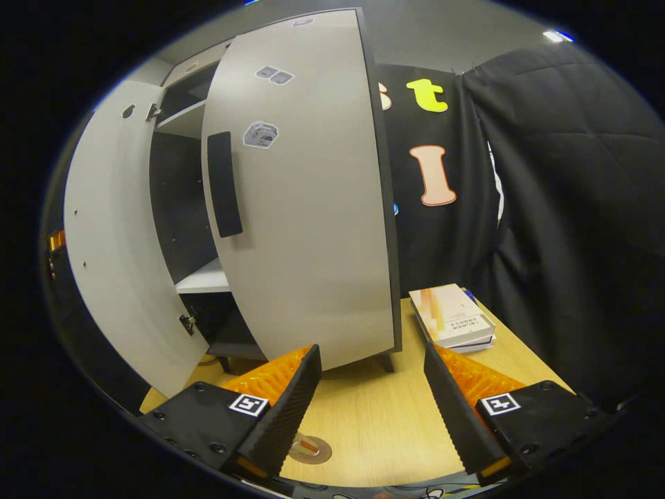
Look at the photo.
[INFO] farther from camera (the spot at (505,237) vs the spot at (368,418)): spot at (505,237)
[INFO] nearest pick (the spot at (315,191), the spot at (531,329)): spot at (315,191)
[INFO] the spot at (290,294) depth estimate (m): 0.366
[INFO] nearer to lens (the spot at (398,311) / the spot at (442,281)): spot at (398,311)
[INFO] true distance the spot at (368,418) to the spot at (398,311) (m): 0.292
